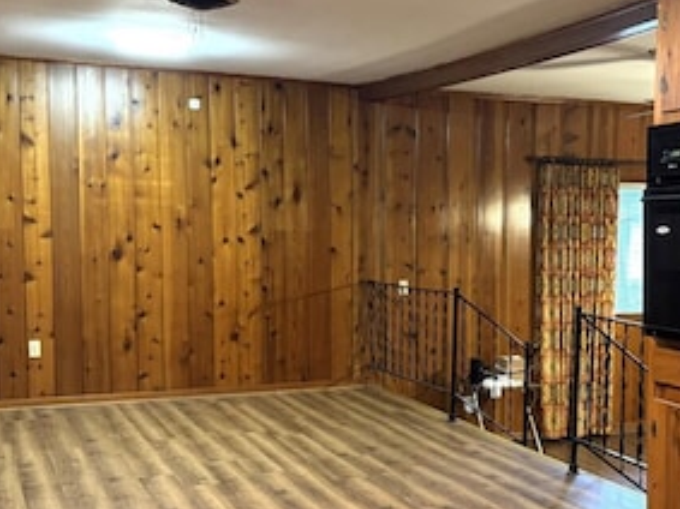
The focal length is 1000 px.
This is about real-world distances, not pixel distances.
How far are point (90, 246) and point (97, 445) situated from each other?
188cm

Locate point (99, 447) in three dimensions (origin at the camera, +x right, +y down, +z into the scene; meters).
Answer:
(-1.39, 1.15, 6.17)

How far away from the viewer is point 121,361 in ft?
25.3

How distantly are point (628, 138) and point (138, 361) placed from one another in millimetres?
4814

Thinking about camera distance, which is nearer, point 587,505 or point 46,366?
point 587,505

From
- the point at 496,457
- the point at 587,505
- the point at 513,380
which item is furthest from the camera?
the point at 513,380

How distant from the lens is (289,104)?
807cm

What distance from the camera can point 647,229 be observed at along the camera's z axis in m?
3.47

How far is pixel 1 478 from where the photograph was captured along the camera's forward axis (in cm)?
549

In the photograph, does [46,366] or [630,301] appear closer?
[46,366]

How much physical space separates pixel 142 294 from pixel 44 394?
3.23 feet

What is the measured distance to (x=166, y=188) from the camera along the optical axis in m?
7.79

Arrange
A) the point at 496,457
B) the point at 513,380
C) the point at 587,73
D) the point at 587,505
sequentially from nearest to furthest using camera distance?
1. the point at 587,505
2. the point at 496,457
3. the point at 587,73
4. the point at 513,380

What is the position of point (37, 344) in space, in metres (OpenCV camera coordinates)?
(-2.12, 0.66, 7.56)

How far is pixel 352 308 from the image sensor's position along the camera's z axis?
8.32 meters

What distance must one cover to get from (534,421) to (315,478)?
3607 millimetres

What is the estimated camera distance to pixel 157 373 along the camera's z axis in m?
7.79

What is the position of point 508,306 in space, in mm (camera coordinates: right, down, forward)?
(1526, 469, 8953)

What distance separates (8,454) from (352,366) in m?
3.02

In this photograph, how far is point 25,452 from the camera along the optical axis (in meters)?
6.08

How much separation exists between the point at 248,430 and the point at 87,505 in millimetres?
1757

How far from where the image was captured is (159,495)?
5090 mm

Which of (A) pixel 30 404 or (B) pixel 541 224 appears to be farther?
(B) pixel 541 224
